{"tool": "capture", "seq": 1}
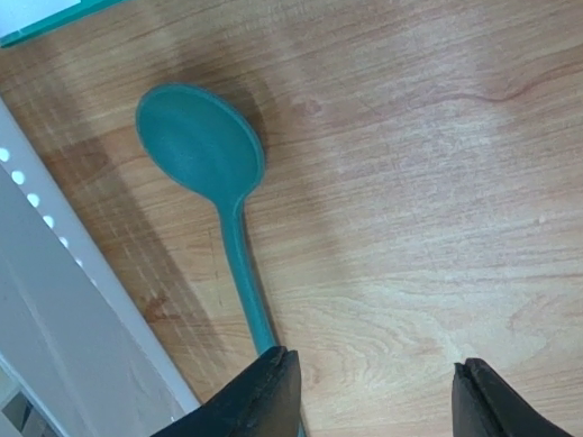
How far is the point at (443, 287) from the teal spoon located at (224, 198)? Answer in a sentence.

Measured point to point, the point at (443, 287) and the teal spoon located at (224, 198) are 79 mm apart.

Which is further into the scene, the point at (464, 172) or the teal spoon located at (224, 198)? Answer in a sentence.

Looking at the point at (464, 172) and the teal spoon located at (224, 198), the one further back is the teal spoon located at (224, 198).

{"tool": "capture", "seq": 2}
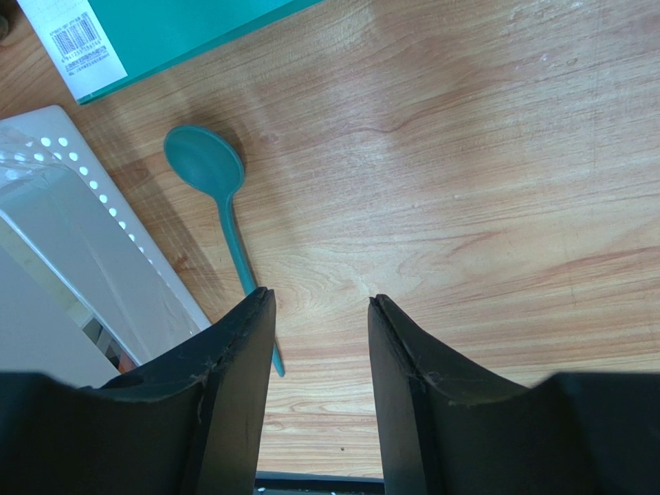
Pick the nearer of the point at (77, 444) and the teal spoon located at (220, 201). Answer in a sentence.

Between the point at (77, 444) and the teal spoon located at (220, 201), the one that comes first in depth is the point at (77, 444).

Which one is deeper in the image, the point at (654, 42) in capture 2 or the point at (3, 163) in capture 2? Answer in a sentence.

From the camera's viewpoint, the farther of the point at (3, 163) in capture 2 and the point at (654, 42) in capture 2 is the point at (3, 163) in capture 2.

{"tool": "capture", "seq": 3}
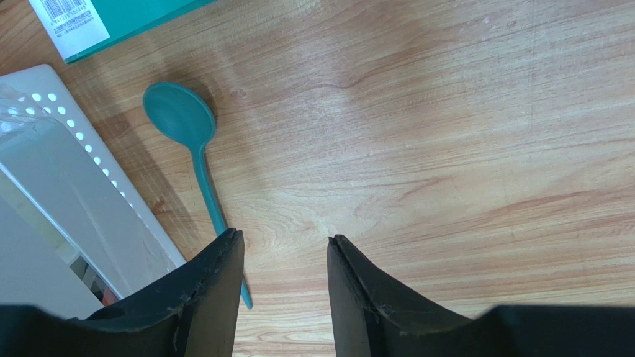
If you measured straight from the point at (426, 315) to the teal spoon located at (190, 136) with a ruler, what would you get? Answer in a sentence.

The estimated distance from the teal spoon located at (190, 136) to the point at (426, 315) is 190 mm.

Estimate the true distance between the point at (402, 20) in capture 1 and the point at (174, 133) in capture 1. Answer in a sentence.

The Euclidean distance from the point at (402, 20) in capture 1 to the point at (174, 133) in capture 1 measures 80 mm.

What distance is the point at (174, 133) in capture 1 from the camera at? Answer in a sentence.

From where the picture was taken, the point at (174, 133) in capture 1 is about 237 mm away.

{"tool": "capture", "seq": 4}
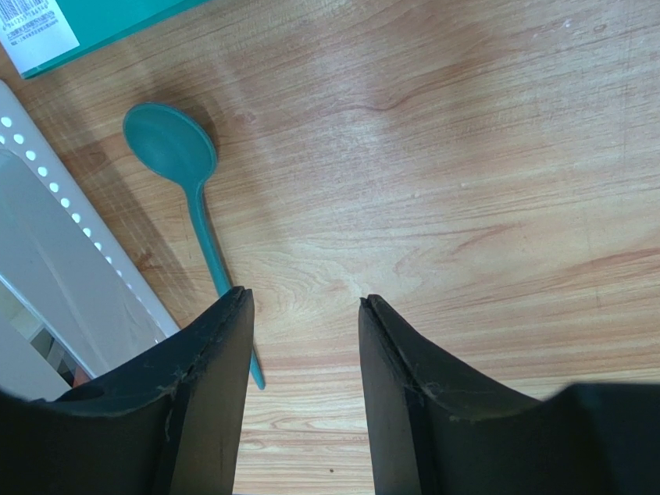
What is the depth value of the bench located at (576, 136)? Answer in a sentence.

The bench located at (576, 136) sits 183 mm from the camera.

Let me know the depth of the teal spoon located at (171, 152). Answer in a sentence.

The estimated depth of the teal spoon located at (171, 152) from the camera is 220 mm.

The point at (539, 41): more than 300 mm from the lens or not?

no

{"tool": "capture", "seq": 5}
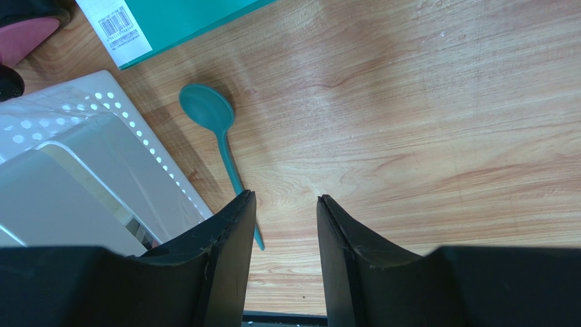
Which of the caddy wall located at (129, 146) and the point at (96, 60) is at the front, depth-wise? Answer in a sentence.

Measured from the camera, the closer of the caddy wall located at (129, 146) and the point at (96, 60) is the caddy wall located at (129, 146).

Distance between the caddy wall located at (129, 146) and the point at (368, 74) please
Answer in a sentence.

The caddy wall located at (129, 146) and the point at (368, 74) sit about 166 mm from each other.

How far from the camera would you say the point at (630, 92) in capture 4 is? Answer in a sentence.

As far as I can tell, the point at (630, 92) in capture 4 is 171 mm from the camera.

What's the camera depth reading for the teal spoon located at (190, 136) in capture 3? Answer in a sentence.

The range from the camera to the teal spoon located at (190, 136) in capture 3 is 231 mm.

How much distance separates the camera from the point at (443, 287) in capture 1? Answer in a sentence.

The image puts the point at (443, 287) in capture 1 at a depth of 234 mm.

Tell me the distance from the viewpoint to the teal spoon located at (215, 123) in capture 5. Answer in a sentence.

From the lens, the teal spoon located at (215, 123) in capture 5 is about 227 mm away.

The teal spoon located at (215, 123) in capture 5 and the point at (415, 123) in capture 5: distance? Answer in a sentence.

The distance from the teal spoon located at (215, 123) in capture 5 to the point at (415, 123) in capture 5 is 143 mm.

